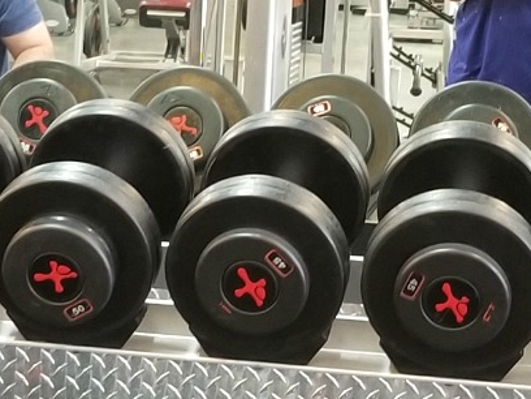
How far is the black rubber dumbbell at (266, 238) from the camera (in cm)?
143.1
